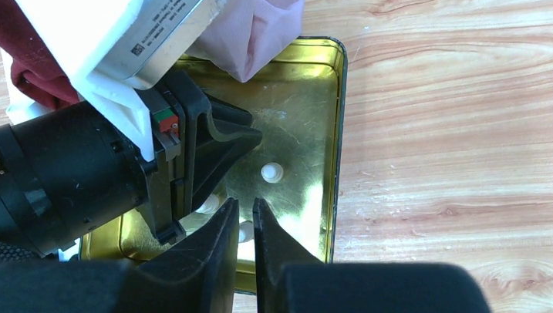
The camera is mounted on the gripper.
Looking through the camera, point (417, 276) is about 3.3 centimetres away.
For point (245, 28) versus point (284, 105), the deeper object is point (284, 105).
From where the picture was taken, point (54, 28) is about 8.2 centimetres away.
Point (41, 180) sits 12.1 centimetres from the camera.
